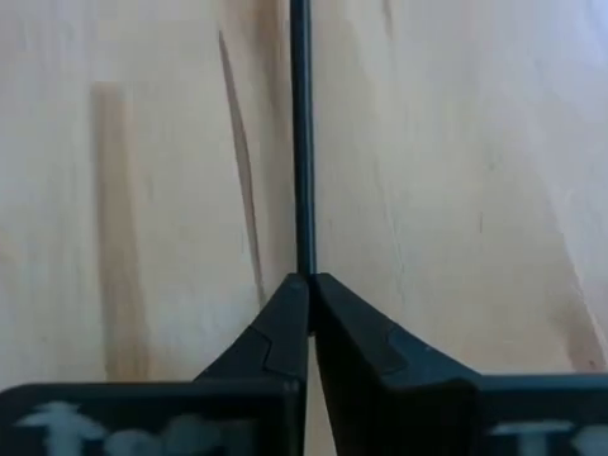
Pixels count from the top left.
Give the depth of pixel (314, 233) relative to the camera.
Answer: About 4.6 inches.
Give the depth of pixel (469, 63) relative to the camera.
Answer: About 5.2 inches.
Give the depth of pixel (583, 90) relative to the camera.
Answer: About 5.1 inches.
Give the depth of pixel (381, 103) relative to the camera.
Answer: About 5.0 inches.
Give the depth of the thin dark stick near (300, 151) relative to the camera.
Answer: About 4.8 inches.
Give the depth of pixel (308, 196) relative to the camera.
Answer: About 4.6 inches.
